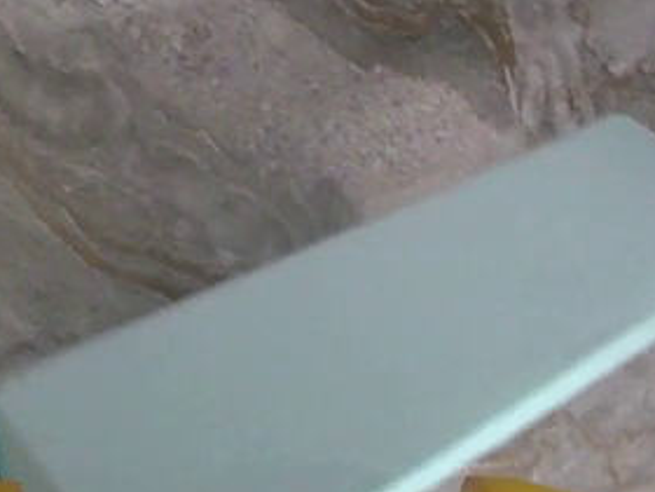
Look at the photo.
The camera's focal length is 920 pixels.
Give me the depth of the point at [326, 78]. 29.1 cm
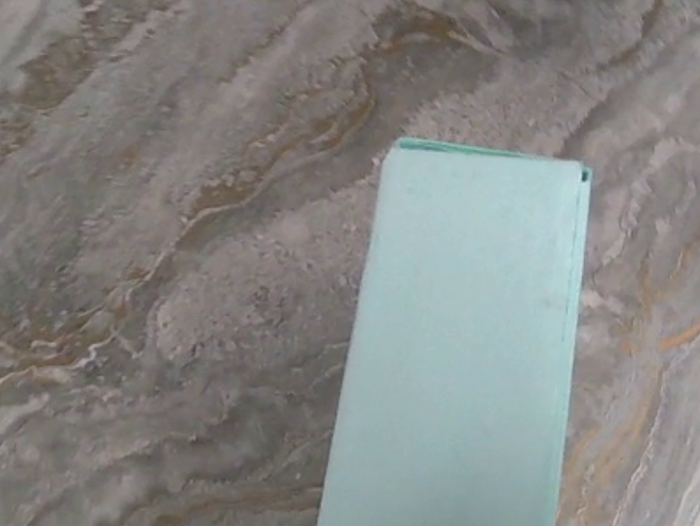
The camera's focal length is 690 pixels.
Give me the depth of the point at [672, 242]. 23.8 cm
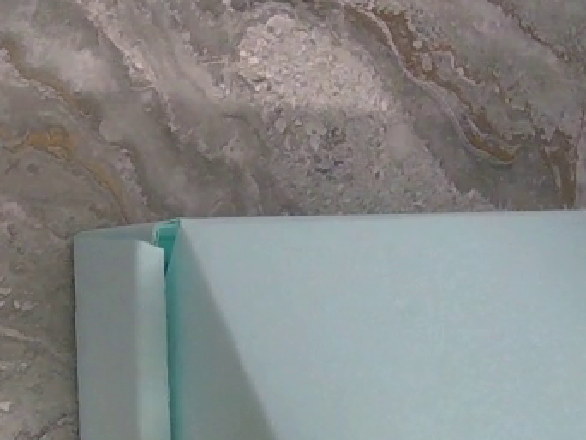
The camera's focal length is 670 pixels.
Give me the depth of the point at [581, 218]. 20.5 cm
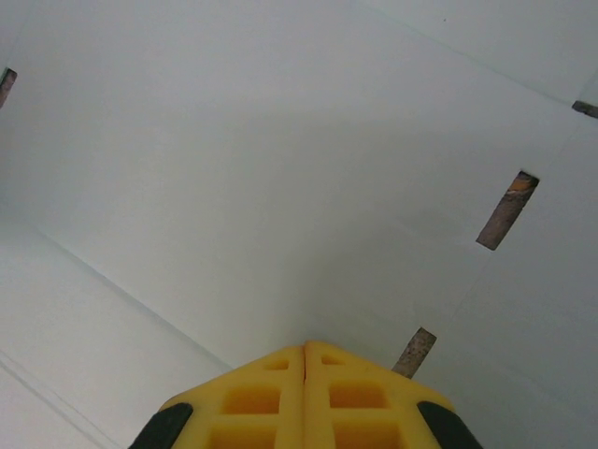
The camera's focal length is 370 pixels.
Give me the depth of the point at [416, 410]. 6.1 cm
